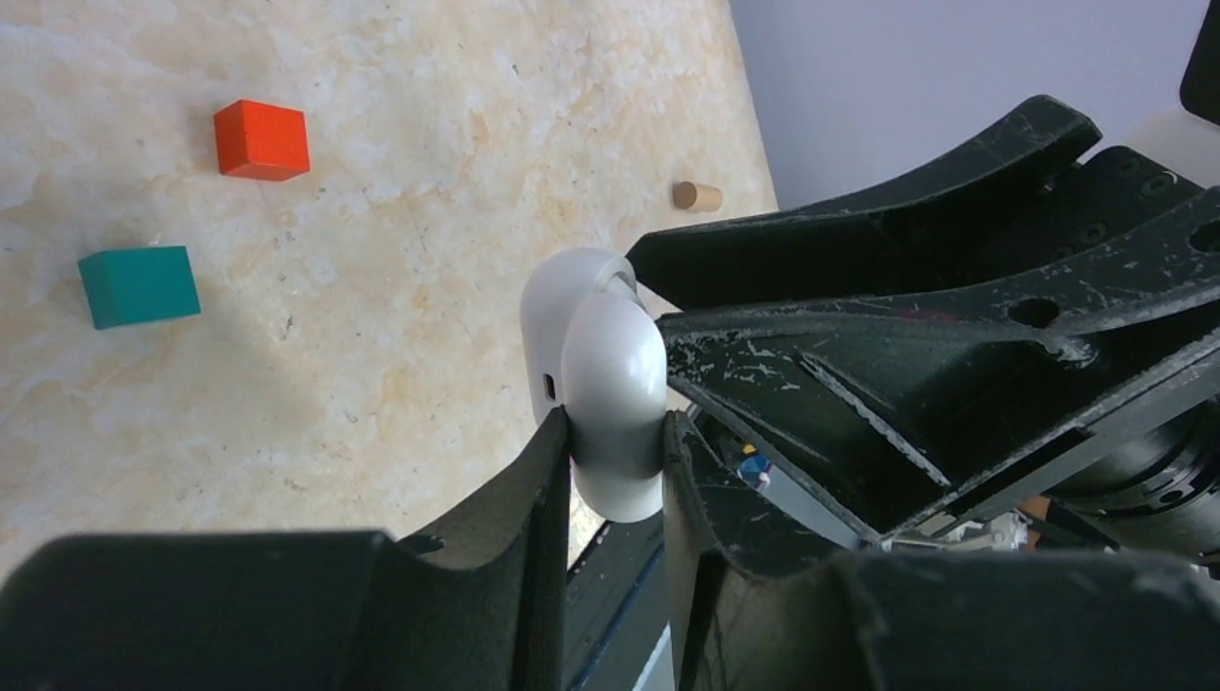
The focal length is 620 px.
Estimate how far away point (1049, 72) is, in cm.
59.3
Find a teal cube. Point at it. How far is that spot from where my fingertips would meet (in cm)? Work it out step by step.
Where the fingertips would meet: at (620, 426), depth ≈ 14.9 cm
Teal cube: at (141, 291), depth ≈ 20.9 cm
Ahead = object depth - fingertip depth = 20.9 - 14.9 = 6.0 cm
Right of the fingertips ≈ -16.3 cm
Down from the fingertips ≈ -3.8 cm
Total distance = √(ahead² + right² + down²) = √(6.0² + (-16.3)² + (-3.8)²) = 17.8 cm
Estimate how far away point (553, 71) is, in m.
0.425
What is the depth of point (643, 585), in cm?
47.9
